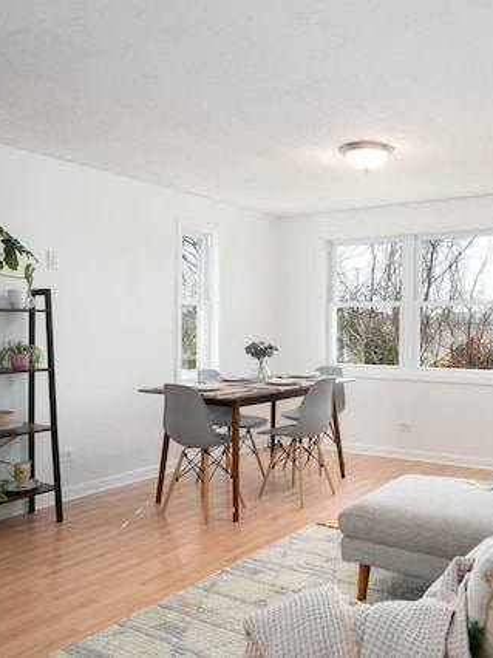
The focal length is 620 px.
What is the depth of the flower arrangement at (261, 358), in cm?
499.6
